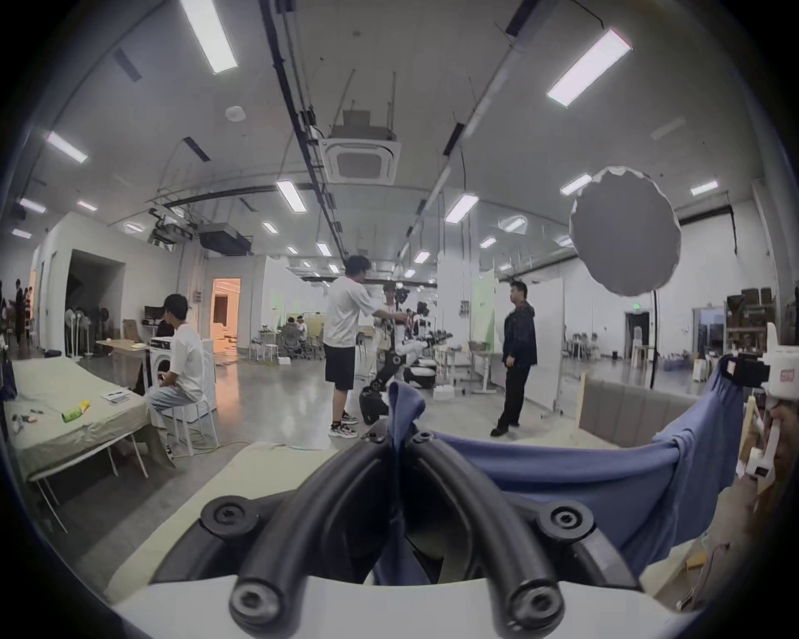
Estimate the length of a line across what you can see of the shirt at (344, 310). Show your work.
True span ≈ 67.7 cm
Edge pixels: (323, 342), (362, 285)
Span in pixels = sqrt((362 - 323)^2 + (342 - 285)^2) = 69 px
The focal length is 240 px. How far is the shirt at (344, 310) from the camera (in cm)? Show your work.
Distance = focal length * true span / span in pixels = 240 * 67.7 / 69 = 235.5 cm
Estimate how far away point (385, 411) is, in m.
2.44
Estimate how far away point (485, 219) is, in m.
7.33
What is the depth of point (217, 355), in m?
5.49
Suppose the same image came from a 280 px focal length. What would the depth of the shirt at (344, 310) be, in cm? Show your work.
Distance = focal length * true span / span in pixels = 280 * 67.7 / 69 = 274.7 cm
